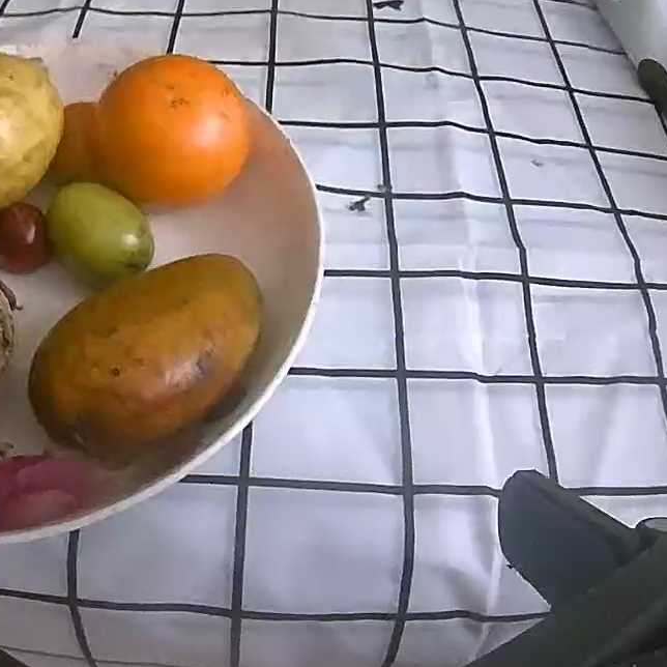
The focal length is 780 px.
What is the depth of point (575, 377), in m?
0.236
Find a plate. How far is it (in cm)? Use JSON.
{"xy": [265, 219], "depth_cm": 25.1}
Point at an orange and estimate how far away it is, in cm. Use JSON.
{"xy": [173, 129], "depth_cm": 23.4}
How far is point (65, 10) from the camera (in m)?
0.362
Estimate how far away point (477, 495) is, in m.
0.212
